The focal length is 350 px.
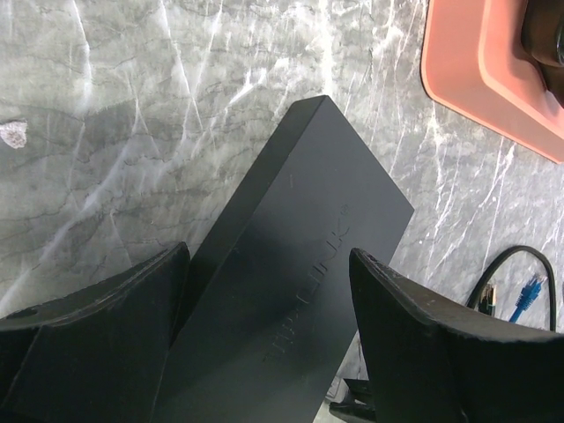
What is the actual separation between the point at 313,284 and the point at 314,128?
7.4cm

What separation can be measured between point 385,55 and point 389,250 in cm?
12.5

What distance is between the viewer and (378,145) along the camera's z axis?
22.5cm

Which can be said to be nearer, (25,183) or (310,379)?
(25,183)

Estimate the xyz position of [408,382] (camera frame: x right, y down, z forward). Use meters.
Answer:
(0.030, 0.040, 0.080)

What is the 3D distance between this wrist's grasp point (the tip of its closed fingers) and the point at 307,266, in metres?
0.02

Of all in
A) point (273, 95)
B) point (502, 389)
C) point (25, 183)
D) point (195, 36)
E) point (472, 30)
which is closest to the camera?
point (502, 389)

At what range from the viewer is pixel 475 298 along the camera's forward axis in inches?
13.03

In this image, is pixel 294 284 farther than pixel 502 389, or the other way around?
pixel 294 284

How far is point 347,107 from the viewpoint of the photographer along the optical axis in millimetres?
205

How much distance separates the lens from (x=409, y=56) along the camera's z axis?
0.23 metres

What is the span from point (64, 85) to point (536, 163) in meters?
0.47

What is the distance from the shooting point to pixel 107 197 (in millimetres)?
133

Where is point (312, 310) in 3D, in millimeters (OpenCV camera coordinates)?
(15, 47, 169)

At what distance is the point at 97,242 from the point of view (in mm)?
132

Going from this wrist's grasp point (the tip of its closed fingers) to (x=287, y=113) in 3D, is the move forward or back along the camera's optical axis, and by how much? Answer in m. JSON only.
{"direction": "forward", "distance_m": 0.027}

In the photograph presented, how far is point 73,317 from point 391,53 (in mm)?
229

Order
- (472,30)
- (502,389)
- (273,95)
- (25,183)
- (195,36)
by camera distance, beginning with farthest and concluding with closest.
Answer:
(472,30), (273,95), (195,36), (25,183), (502,389)

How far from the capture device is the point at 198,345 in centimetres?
13.4

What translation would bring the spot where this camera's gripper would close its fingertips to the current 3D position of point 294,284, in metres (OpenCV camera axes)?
(0.012, 0.015, 0.011)

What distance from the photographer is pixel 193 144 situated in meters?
0.15

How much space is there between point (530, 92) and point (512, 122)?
2.08 inches

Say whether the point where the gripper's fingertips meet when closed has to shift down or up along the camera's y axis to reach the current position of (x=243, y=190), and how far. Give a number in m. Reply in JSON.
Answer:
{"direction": "up", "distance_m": 0.028}

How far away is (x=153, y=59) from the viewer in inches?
5.39

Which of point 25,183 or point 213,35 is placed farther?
point 213,35

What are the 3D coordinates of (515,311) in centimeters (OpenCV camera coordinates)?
(25.8, 10.8, 37.6)

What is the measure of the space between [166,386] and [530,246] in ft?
1.50
